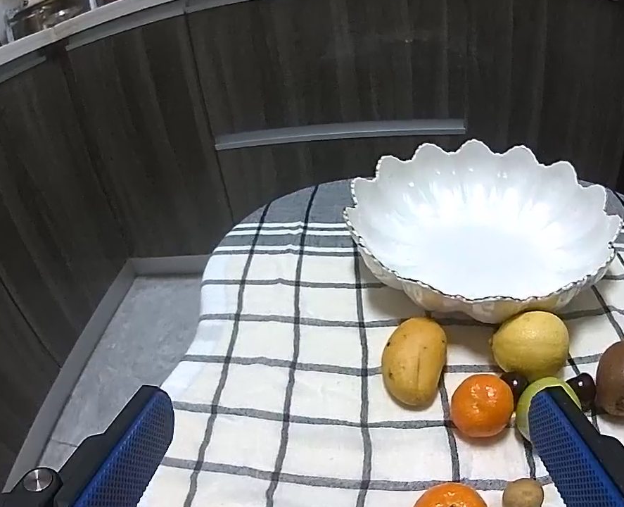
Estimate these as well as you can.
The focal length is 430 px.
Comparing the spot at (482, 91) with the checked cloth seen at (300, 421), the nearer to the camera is the checked cloth seen at (300, 421).
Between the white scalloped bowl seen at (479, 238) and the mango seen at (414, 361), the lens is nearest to the mango.
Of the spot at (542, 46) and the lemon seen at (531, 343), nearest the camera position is the lemon seen at (531, 343).
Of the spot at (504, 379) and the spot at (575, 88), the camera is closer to the spot at (504, 379).
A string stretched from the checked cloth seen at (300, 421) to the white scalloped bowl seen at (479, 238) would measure 282 millimetres.
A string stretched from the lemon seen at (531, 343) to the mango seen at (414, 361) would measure 90 millimetres.
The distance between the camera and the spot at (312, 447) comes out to 293 millimetres.
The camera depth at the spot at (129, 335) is 1126 millimetres.
